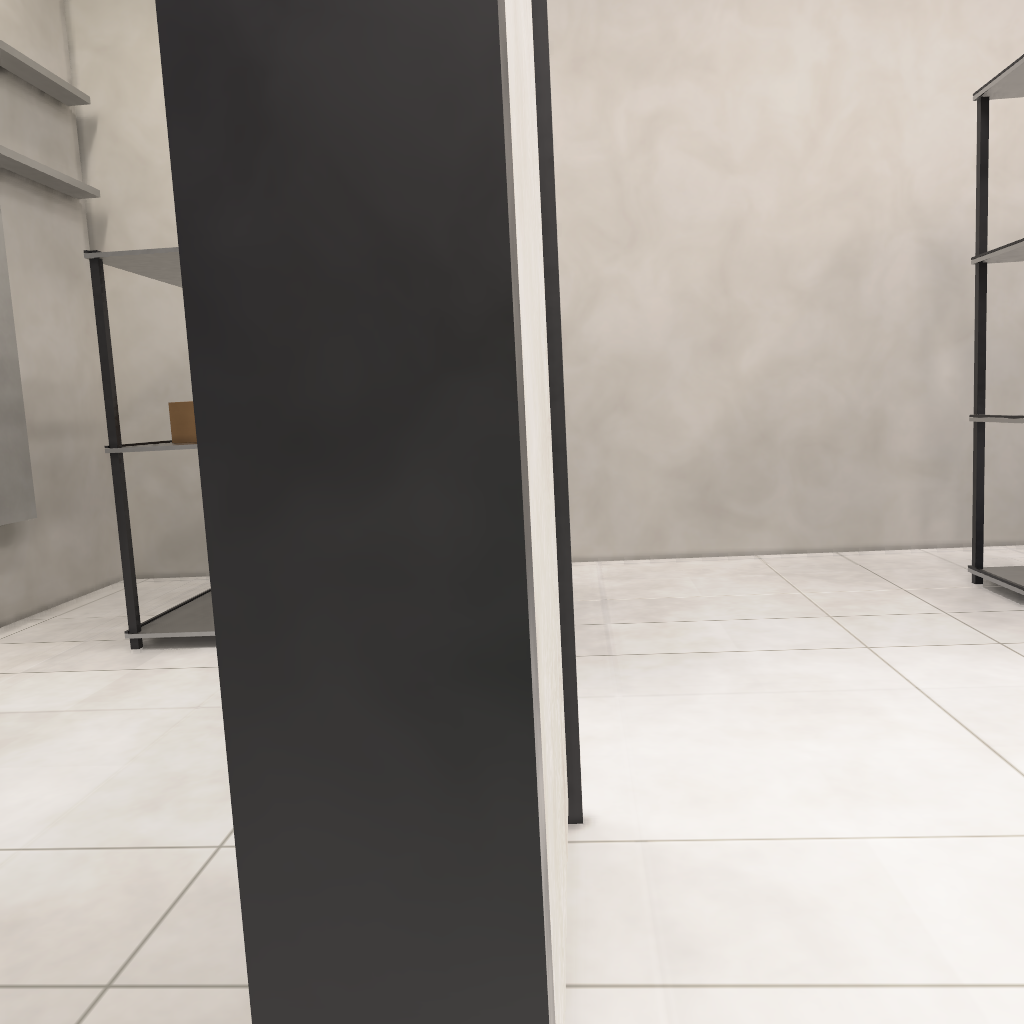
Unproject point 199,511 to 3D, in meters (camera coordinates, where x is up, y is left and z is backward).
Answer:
(0.003, 1.859, -5.138)

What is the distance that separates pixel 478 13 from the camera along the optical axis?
0.271 meters

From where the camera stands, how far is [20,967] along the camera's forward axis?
1473 mm

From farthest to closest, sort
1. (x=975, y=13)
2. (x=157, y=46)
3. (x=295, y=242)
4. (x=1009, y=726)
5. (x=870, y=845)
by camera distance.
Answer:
(x=157, y=46)
(x=975, y=13)
(x=1009, y=726)
(x=870, y=845)
(x=295, y=242)

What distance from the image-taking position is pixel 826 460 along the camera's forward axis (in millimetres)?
4845

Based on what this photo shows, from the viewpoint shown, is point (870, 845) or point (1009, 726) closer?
point (870, 845)

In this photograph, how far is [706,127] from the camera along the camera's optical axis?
4.675 m

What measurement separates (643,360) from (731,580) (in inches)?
53.56

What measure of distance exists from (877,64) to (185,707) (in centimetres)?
460.0

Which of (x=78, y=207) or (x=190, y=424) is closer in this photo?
(x=190, y=424)

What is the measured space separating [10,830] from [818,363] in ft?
14.063

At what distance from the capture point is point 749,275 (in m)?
4.753

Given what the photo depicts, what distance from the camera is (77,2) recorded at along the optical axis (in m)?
4.830

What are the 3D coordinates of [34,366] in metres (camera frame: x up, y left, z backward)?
(0.747, 2.451, -4.434)

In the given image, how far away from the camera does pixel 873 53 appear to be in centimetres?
457.2

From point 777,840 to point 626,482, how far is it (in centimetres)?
328.6

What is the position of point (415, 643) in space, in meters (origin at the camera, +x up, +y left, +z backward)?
(-0.045, 0.033, -0.297)

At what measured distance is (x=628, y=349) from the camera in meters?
4.847

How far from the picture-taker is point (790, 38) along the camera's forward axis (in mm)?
4591

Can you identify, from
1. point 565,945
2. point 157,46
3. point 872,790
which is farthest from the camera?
point 157,46

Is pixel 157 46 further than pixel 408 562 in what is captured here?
Yes

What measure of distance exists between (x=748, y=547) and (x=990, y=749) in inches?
110.91

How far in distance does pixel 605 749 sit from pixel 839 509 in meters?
3.119
